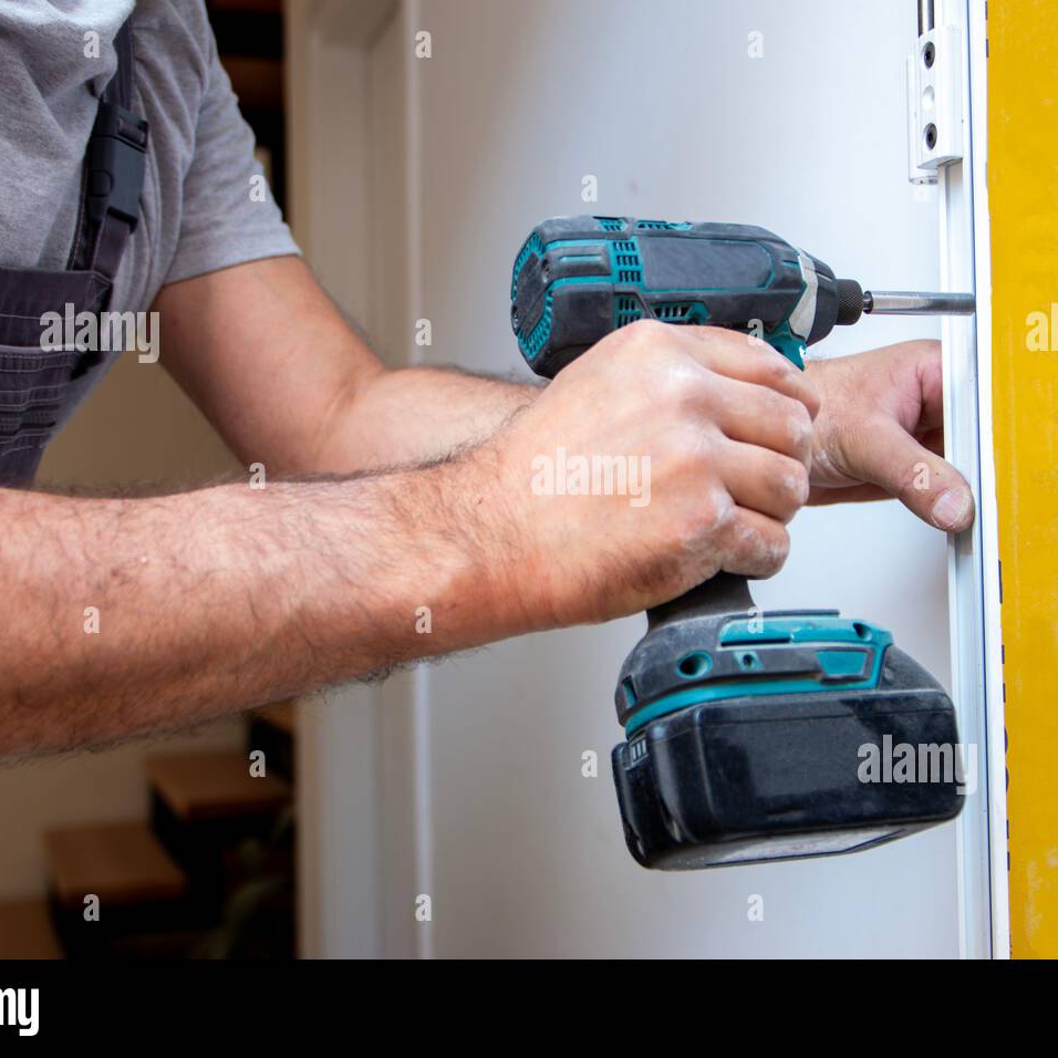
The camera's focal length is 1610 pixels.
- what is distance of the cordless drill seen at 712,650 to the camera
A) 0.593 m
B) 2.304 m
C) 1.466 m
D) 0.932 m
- A
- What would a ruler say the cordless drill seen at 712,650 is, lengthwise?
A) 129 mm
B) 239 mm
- B
